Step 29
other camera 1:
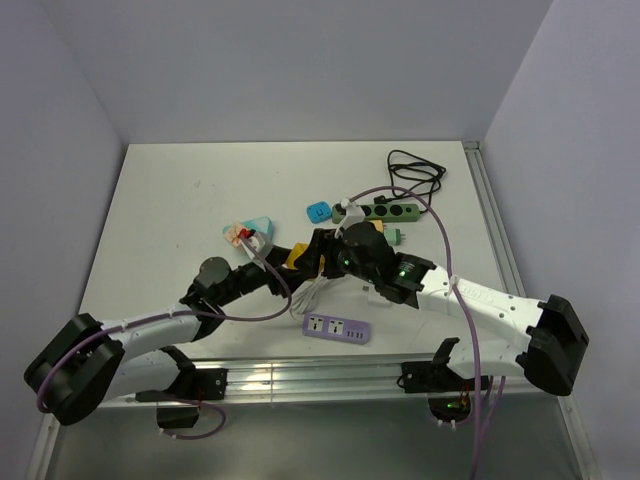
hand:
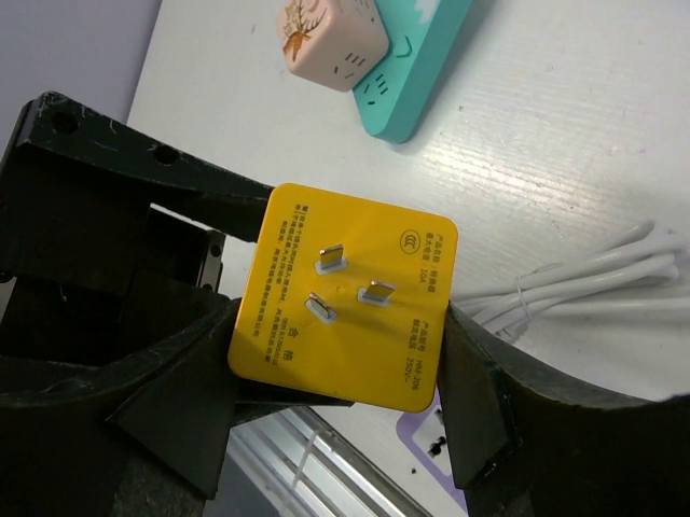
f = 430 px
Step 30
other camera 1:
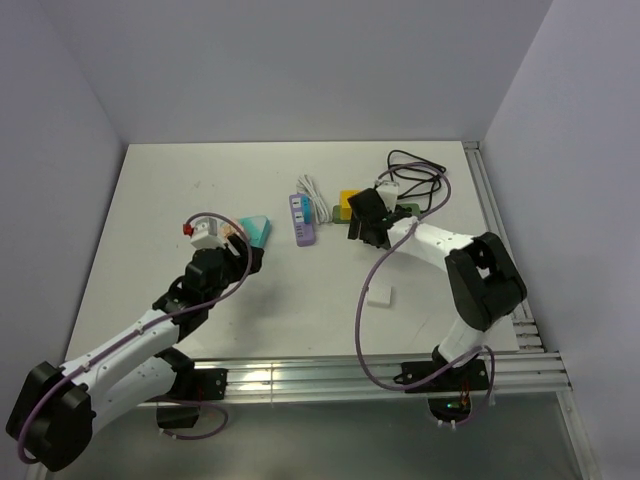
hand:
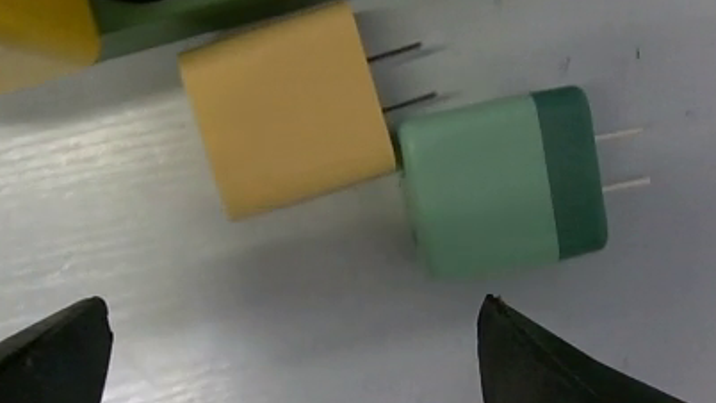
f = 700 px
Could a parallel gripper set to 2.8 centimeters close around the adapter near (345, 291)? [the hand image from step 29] No
